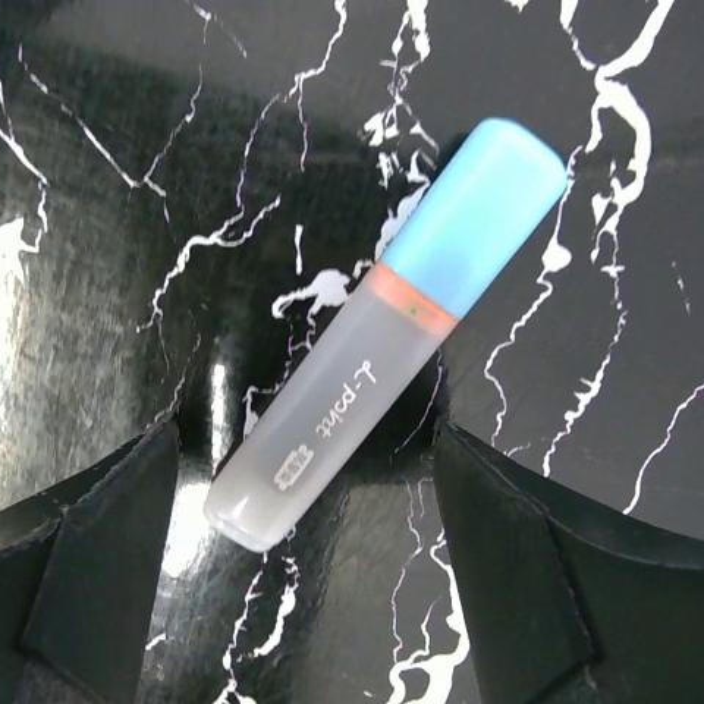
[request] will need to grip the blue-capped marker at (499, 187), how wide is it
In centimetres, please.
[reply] Looks like 2.3 cm.
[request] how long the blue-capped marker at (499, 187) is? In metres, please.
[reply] Estimated 0.119 m.
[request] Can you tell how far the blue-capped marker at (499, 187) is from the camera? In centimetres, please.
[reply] It's roughly 12.4 cm from the lens.
